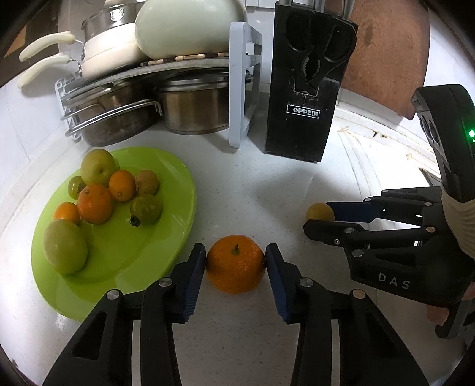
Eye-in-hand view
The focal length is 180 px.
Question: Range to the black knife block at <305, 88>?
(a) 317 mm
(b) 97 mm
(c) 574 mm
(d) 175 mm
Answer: (d)

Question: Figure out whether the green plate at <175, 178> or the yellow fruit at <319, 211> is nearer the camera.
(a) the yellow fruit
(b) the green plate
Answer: (a)

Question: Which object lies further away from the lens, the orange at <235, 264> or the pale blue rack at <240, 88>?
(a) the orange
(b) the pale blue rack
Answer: (b)

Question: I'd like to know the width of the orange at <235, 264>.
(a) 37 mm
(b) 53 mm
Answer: (a)

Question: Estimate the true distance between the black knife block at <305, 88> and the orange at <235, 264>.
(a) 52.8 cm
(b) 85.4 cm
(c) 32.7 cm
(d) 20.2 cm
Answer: (d)

